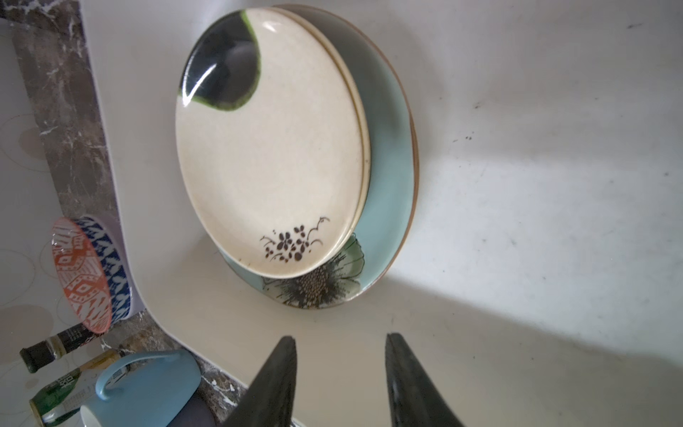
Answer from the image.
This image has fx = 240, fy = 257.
### Depth of the larger teal flower-painted plate at (391, 199) from the viewer, in cm? Just the number.
15.3

### Give me the depth of the surface at (449, 251). Give it in cm. Just the number.
15.2

### What is the distance between the camera and the surface at (122, 216), in cm? Just the number.
18.5

### Range to the surface at (524, 98), in cm? Just the number.
12.1

### How far is the surface at (449, 251) located from the larger teal flower-painted plate at (391, 199), in cm? Just the number.
4.7

### Quick one: depth of the surface at (434, 278), in cm? Just the number.
16.1

### What's the z-distance of the surface at (291, 122) from the camera, in cm? Just the number.
14.5

